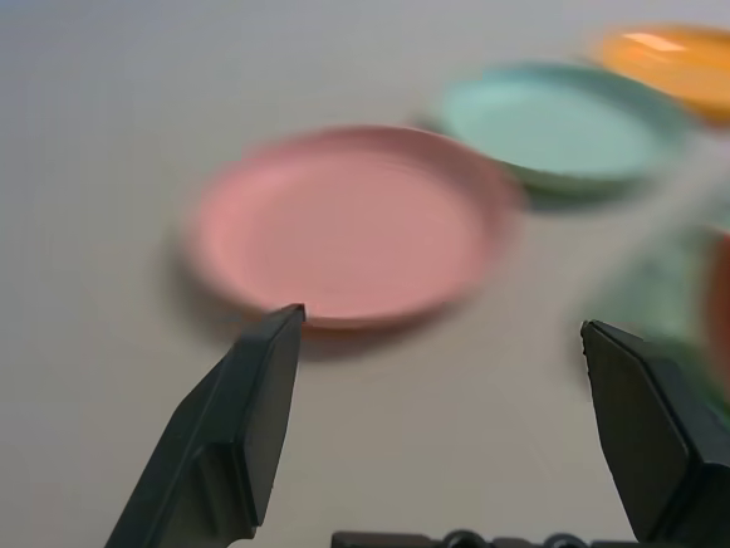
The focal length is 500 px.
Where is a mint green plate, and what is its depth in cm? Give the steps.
Location: (576, 128)
Edge pixels: (441, 102), (679, 150)
Size in the image = √((679 - 441)² + (150 - 102)²) = 243 px
True size ≈ 17.5 cm
Distance = focal length × true size / size in the image = 500 × 17.5 / 243 = 36.0 cm
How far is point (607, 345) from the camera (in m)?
0.112
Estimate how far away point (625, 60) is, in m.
0.477
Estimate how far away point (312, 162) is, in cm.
33.9
